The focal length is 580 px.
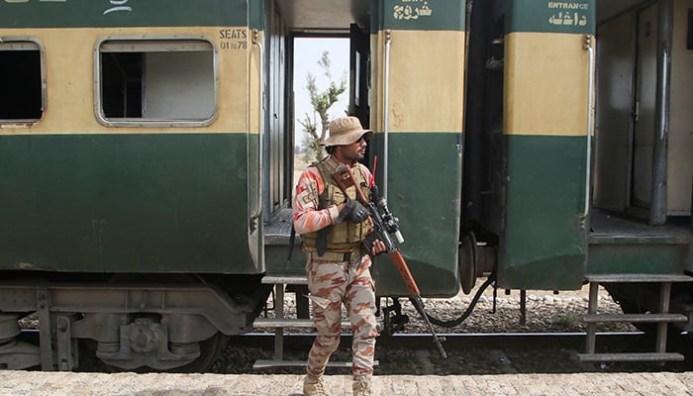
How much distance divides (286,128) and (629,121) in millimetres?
3498

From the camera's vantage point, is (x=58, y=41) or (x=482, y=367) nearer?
(x=58, y=41)

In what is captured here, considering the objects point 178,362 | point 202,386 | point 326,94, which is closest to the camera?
point 202,386

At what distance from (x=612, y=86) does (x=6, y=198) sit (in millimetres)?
5685

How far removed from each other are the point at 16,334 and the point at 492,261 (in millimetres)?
3844

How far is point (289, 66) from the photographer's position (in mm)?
6281

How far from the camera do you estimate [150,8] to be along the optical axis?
409 cm

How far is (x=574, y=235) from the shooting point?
4.31 m

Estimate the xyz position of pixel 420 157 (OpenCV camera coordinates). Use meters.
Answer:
(0.53, -0.29, 4.21)

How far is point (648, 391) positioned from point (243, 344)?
11.3 feet

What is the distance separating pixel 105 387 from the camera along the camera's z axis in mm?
3873

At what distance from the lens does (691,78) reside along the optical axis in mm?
5031

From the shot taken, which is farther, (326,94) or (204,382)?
(326,94)

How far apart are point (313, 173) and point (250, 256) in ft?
3.82

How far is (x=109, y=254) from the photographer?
4238 mm

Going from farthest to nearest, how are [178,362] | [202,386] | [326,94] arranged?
[326,94], [178,362], [202,386]

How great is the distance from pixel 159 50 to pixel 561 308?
545 cm

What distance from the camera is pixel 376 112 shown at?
4258 mm

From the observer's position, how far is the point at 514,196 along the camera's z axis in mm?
4297

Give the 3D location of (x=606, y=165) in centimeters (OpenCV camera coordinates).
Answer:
(279, -35, 627)

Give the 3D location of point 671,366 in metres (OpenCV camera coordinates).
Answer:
(2.95, 1.53, 5.29)

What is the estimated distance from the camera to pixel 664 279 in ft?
14.6
